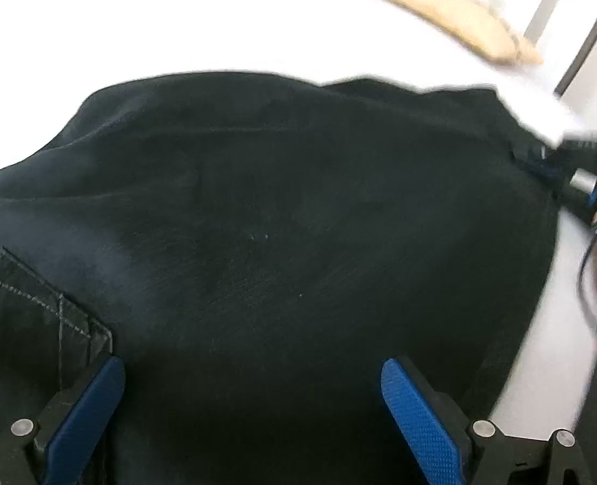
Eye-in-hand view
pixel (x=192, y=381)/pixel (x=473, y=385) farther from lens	pixel (x=473, y=385)
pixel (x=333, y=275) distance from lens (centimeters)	14
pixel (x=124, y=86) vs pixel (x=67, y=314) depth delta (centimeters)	7
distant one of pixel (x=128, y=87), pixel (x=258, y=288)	pixel (x=128, y=87)
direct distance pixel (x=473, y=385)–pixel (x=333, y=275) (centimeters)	8
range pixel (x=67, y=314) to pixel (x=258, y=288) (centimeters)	8
